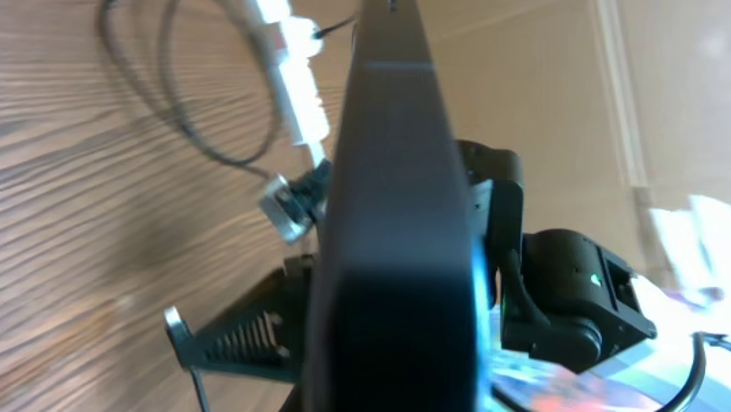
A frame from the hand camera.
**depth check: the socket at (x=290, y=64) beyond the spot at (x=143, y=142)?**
Yes.

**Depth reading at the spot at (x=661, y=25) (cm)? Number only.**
77.1

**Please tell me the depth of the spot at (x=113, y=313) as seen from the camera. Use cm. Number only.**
30.4

